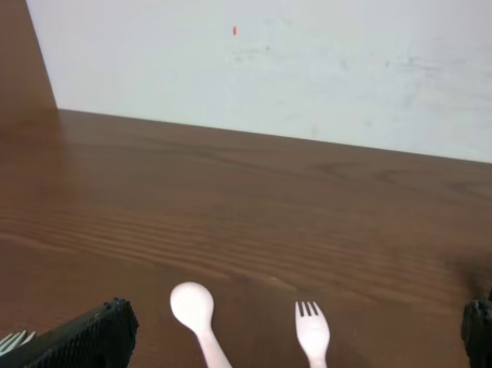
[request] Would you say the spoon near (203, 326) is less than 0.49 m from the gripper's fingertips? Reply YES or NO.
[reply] YES.
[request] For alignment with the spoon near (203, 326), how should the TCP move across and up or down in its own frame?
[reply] Left by 0.073 m; down by 0.143 m.
